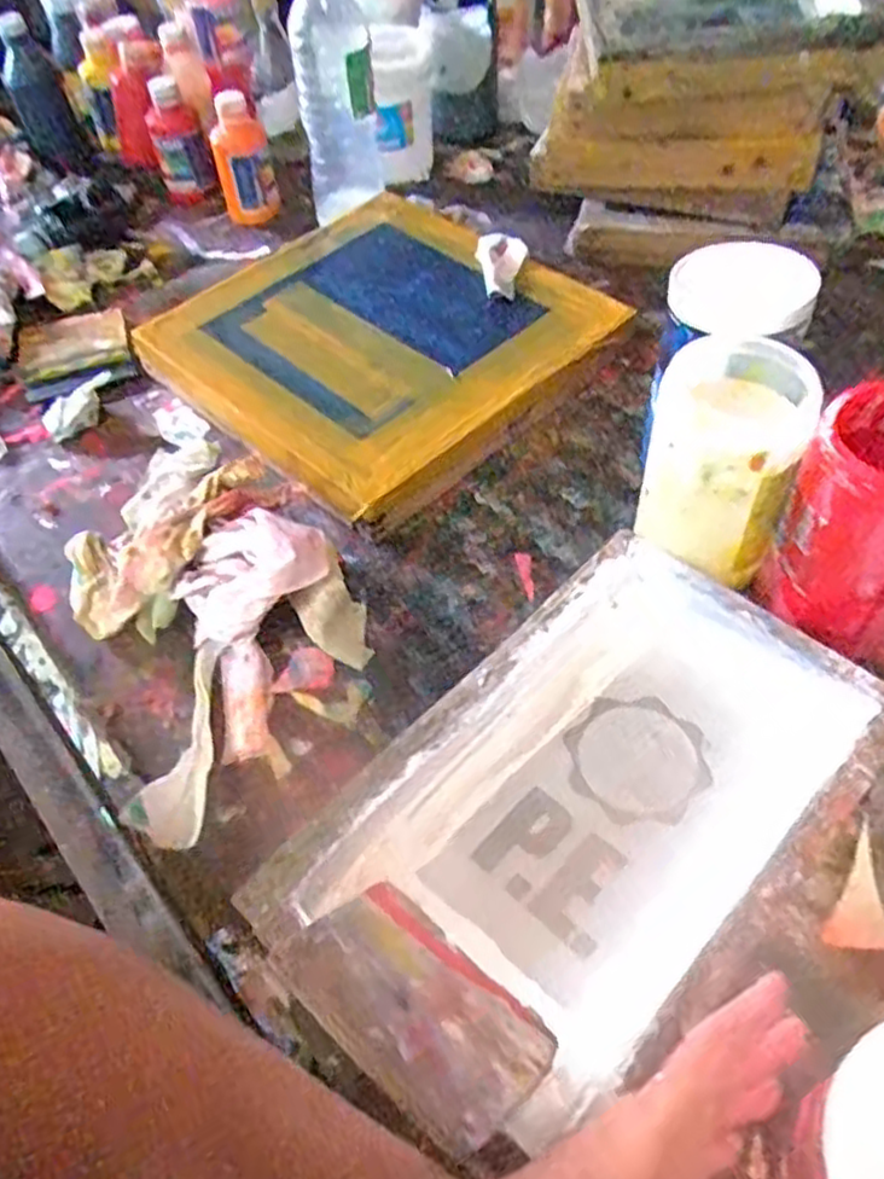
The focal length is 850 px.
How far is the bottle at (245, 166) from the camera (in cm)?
96.4
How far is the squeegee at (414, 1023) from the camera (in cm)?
40.8
